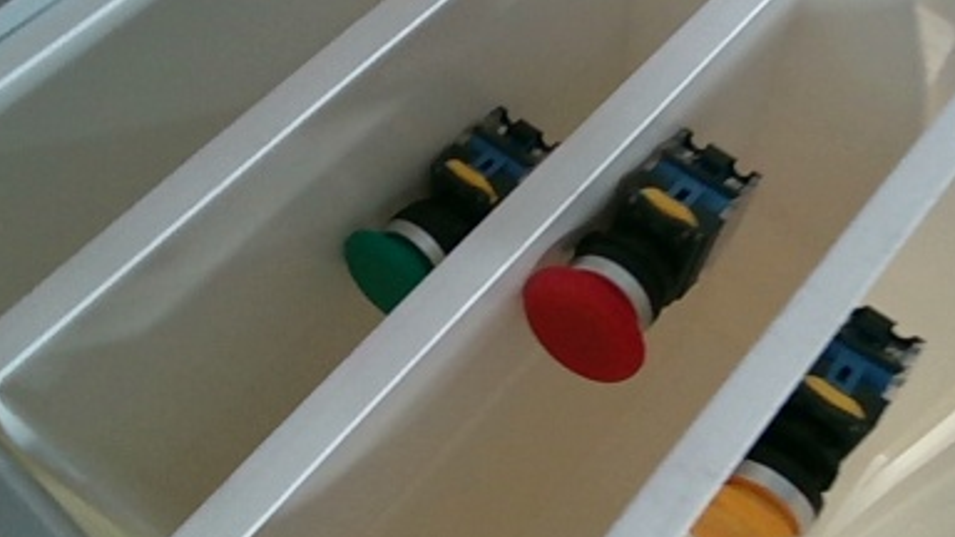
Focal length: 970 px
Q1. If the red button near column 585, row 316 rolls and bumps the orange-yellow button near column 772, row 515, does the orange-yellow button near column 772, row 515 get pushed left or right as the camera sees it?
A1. Right

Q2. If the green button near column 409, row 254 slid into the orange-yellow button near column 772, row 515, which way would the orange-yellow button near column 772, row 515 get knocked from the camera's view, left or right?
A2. Right

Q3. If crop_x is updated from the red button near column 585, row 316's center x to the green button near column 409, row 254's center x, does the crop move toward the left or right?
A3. Left

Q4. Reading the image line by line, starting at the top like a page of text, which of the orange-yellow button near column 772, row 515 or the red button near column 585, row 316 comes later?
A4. The orange-yellow button

